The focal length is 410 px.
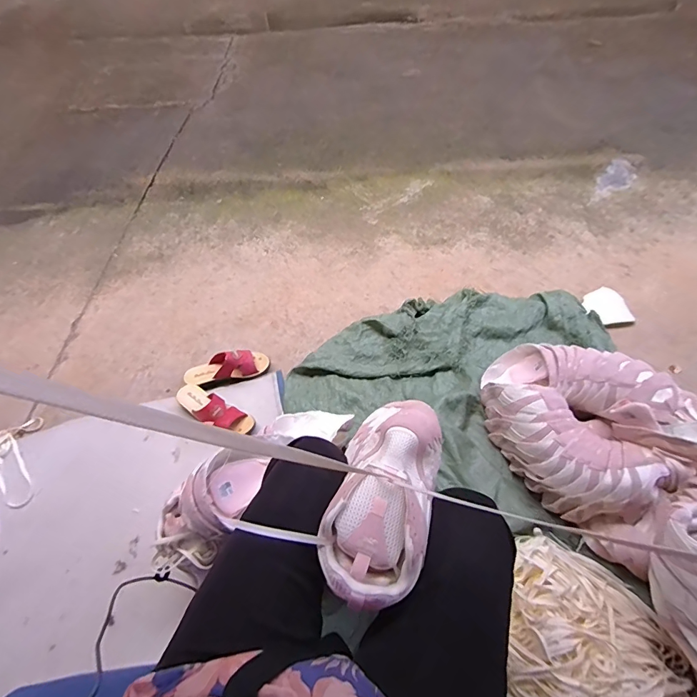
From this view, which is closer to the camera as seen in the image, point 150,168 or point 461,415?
point 461,415

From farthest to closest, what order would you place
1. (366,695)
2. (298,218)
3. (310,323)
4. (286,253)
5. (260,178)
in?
(260,178) > (298,218) > (286,253) > (310,323) > (366,695)

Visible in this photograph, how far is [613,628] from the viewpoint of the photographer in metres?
0.752

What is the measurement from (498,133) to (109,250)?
6.485ft

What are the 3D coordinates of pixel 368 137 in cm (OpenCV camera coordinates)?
(10.7, -110.9, 217.5)

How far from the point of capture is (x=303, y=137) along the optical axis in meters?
2.194

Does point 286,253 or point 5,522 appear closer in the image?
point 5,522

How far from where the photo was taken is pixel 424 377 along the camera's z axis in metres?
1.153

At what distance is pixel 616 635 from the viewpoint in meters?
0.745

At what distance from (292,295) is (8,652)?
1066 millimetres

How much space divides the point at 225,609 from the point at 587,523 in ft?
2.455

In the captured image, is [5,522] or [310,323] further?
[310,323]

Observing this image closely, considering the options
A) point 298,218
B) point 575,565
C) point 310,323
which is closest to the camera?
point 575,565

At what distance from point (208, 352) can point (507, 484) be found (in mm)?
881

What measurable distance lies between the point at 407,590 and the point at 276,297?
1081mm

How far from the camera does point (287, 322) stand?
4.303 ft

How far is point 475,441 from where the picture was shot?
102.7cm

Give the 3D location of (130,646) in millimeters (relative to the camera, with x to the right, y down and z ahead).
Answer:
(-409, 559, 777)

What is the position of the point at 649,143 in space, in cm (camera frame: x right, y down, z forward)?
(158.3, -108.0, 217.7)

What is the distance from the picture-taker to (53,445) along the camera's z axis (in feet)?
3.366

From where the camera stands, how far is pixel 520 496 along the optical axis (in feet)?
3.068

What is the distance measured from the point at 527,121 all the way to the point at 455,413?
2052 millimetres

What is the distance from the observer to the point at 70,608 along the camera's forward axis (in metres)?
0.808
